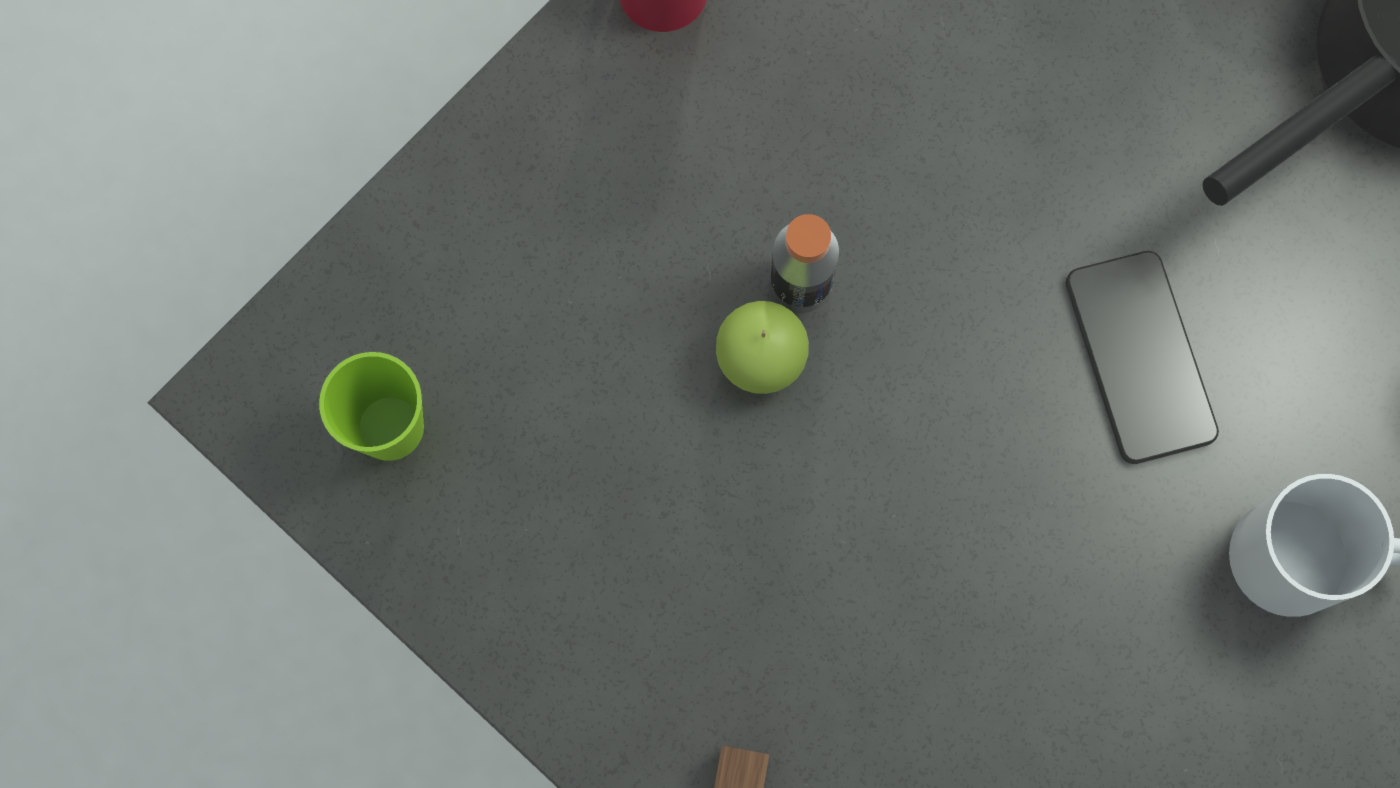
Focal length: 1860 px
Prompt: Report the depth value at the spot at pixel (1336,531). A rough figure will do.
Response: about 129 centimeters

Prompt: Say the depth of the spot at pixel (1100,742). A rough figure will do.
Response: about 126 centimeters

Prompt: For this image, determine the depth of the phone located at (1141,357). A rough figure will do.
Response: about 132 centimeters

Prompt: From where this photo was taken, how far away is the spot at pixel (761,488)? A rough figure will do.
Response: about 131 centimeters

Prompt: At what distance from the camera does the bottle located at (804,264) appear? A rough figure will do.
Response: about 125 centimeters

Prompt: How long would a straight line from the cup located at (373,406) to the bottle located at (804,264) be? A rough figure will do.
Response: about 32 centimeters

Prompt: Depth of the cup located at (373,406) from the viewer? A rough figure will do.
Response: about 132 centimeters

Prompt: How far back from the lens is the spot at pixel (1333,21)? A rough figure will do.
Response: about 134 centimeters

